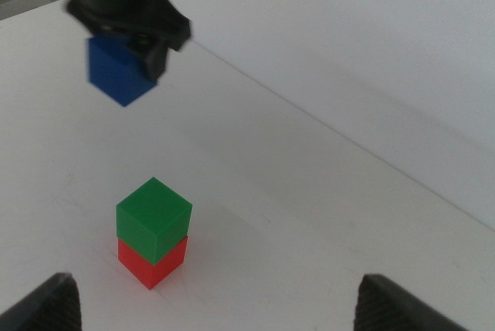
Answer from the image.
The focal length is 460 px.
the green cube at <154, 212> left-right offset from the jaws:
left: 4.6 cm
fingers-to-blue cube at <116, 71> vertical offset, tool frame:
up: 2.5 cm
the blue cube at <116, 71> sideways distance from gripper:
left: 7.4 cm
